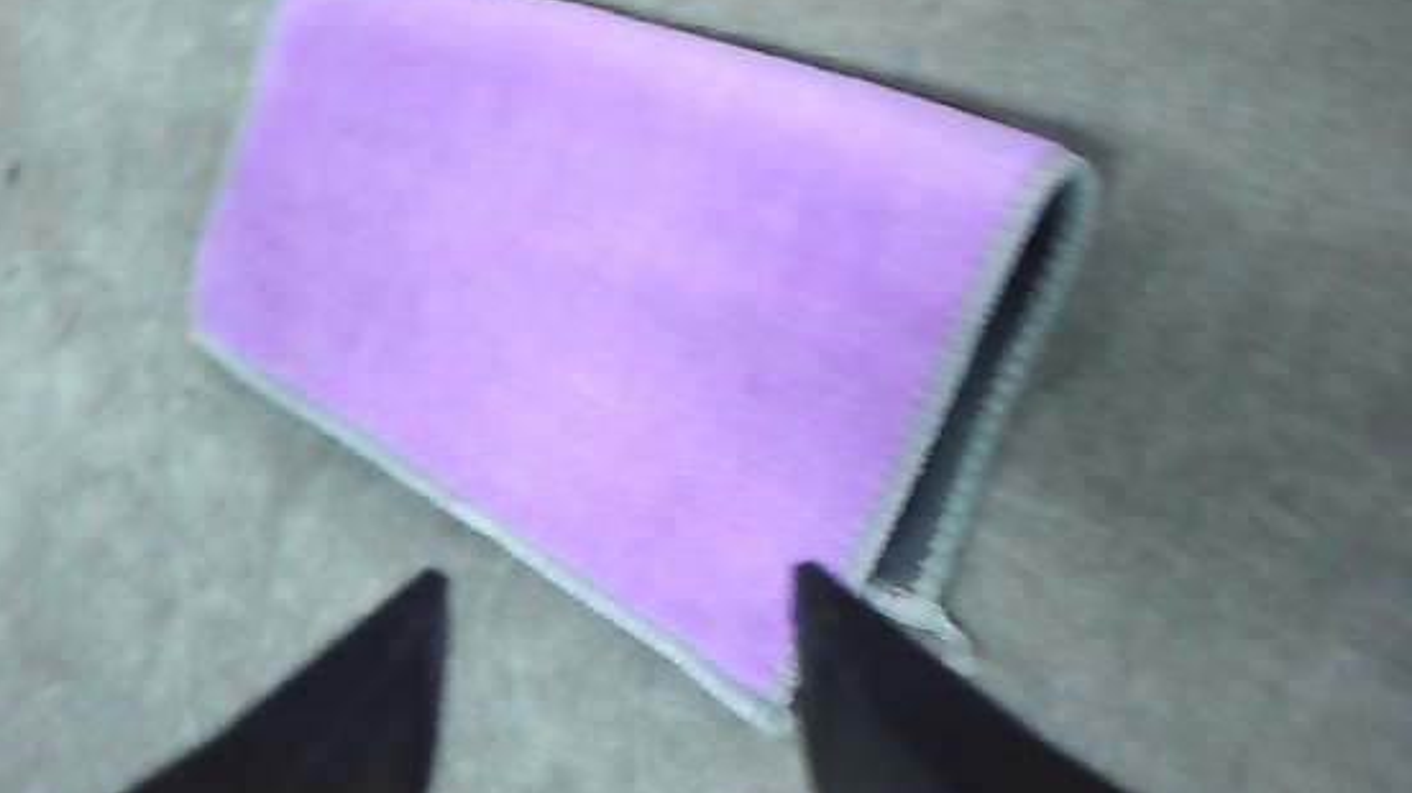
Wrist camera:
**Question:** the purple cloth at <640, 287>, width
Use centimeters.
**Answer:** I'd say 13.0 centimeters.

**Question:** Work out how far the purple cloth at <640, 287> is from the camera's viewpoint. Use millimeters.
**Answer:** Close to 269 millimeters.

